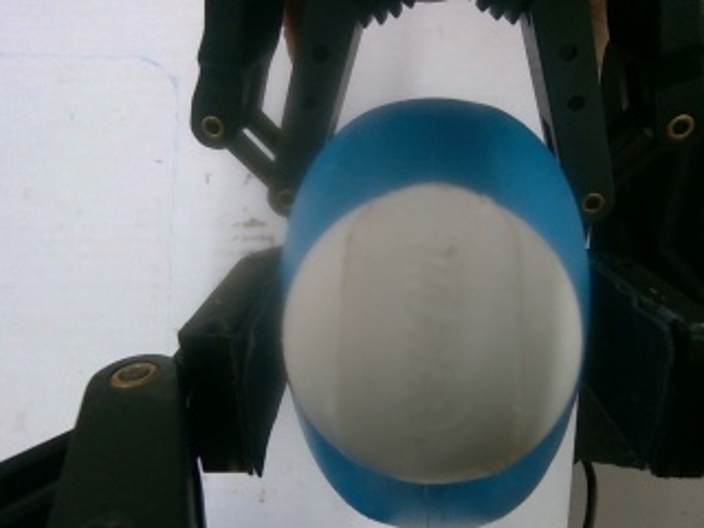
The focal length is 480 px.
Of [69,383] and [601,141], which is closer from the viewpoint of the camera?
[601,141]

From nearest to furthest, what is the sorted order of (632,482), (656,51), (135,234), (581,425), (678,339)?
(678,339)
(656,51)
(135,234)
(581,425)
(632,482)

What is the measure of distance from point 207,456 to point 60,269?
35.6cm

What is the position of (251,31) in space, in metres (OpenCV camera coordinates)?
(-0.020, -0.048, 0.100)

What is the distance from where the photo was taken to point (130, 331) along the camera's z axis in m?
0.368

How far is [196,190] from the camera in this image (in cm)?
35.9

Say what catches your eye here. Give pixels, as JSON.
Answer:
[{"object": "cap", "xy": [430, 320]}]

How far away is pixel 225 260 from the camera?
0.357 meters

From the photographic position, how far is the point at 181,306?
0.362m

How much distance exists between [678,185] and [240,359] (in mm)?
465

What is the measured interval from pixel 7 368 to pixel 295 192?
0.378 meters

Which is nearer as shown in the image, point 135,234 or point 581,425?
point 135,234

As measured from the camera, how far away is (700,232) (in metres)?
0.399

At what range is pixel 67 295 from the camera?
1.225 ft

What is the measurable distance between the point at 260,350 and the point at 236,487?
323 mm

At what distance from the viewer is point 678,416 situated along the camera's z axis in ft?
0.217

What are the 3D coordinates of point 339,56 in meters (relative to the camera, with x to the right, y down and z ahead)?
(-0.002, -0.042, 0.098)

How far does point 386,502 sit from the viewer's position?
80mm
